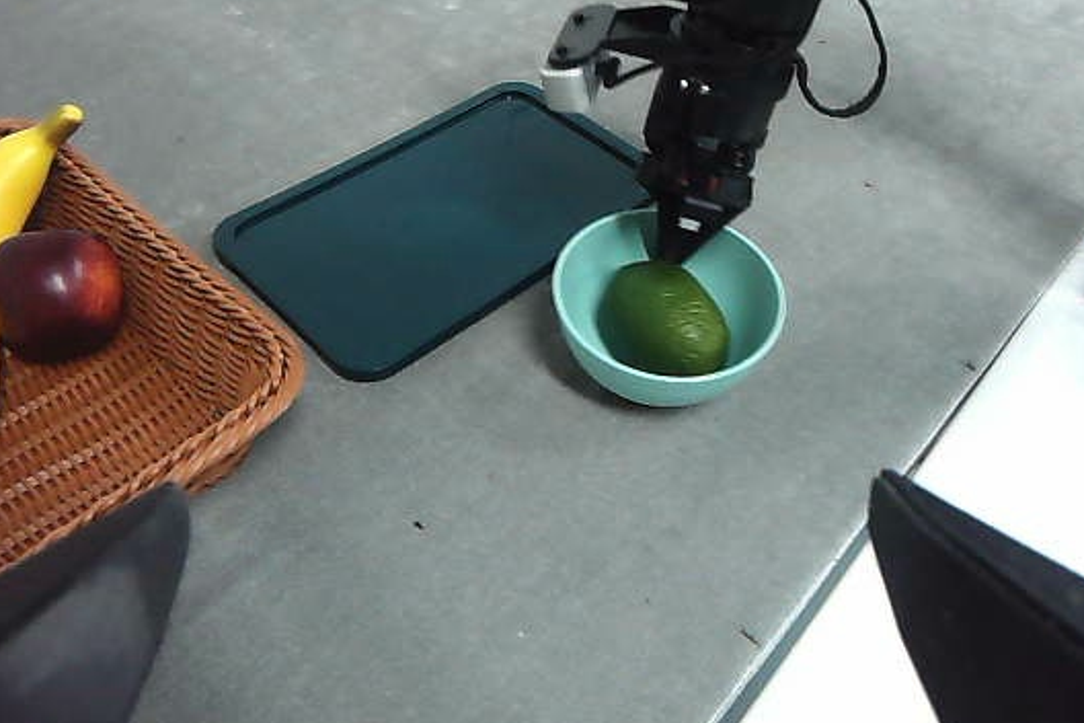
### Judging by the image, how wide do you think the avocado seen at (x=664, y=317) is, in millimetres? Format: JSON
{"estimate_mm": 75}

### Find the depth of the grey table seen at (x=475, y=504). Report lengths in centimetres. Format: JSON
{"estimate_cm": 45.6}

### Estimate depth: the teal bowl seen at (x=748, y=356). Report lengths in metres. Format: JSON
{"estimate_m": 0.482}

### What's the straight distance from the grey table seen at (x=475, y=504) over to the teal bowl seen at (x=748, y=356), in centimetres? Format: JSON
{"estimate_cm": 15.8}

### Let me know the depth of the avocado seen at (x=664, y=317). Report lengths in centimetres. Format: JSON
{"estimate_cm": 48.4}

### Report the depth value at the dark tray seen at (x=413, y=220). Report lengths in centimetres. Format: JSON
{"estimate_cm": 59.5}

